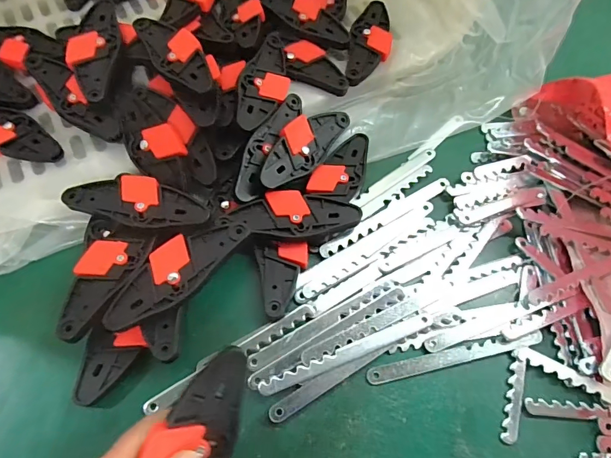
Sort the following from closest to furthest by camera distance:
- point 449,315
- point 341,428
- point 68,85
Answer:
point 341,428, point 449,315, point 68,85

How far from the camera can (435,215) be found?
398mm

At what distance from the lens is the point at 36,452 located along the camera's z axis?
305mm

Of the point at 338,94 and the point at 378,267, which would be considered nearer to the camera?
the point at 378,267

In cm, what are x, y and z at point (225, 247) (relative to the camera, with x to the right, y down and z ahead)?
(-6.5, 1.5, 34.4)

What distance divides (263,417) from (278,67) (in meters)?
0.324

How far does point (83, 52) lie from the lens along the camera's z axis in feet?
1.308

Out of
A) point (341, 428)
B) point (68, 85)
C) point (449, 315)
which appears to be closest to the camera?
point (341, 428)

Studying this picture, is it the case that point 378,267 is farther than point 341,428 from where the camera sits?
Yes

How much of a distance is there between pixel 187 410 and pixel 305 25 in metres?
0.392

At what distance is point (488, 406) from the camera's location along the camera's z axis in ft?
1.102

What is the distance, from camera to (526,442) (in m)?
0.323

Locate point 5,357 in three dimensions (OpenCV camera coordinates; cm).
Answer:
(-23.8, 10.2, 33.4)

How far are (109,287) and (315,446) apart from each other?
0.654ft

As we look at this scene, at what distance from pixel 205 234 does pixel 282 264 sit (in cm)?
7.1

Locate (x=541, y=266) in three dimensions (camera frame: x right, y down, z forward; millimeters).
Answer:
(213, 34, 379)

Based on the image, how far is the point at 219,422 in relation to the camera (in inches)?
9.73

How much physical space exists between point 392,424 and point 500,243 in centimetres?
19.3

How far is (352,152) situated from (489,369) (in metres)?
0.229

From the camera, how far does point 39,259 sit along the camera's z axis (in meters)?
0.363

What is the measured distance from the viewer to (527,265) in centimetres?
38.2

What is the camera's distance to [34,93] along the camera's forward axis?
0.417 metres

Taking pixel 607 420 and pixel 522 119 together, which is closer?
pixel 607 420
